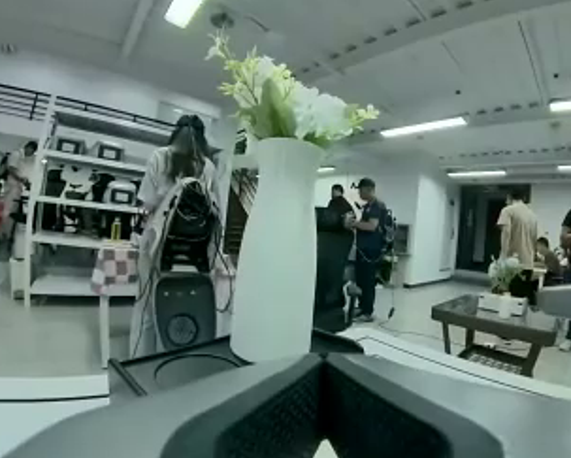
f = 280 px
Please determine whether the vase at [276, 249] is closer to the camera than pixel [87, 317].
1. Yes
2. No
1.
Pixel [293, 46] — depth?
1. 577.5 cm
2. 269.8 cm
2.
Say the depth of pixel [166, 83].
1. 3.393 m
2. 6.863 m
1.
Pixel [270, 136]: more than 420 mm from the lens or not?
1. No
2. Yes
1.
